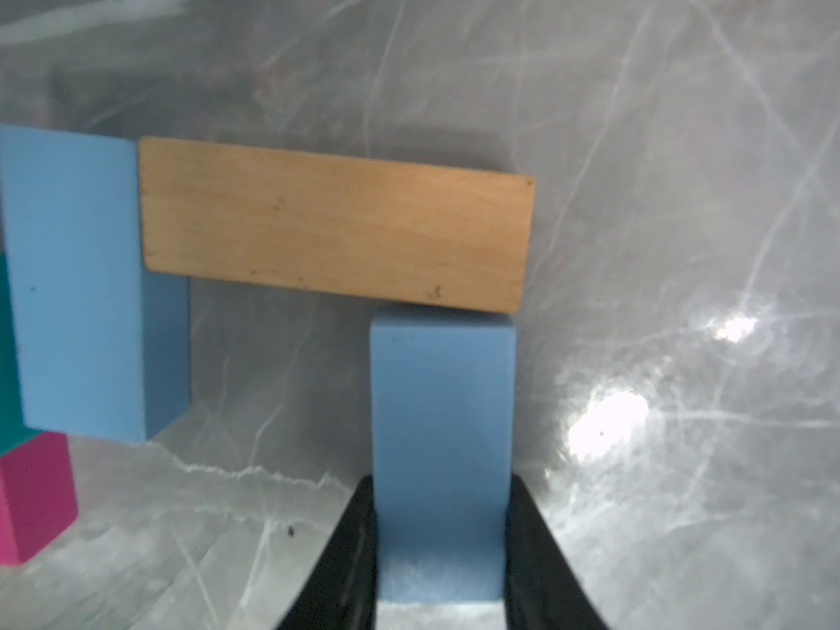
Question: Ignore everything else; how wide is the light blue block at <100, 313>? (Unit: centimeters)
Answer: 2.9 cm

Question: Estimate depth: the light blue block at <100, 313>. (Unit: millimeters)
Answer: 78 mm

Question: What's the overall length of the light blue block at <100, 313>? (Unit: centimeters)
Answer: 5.9 cm

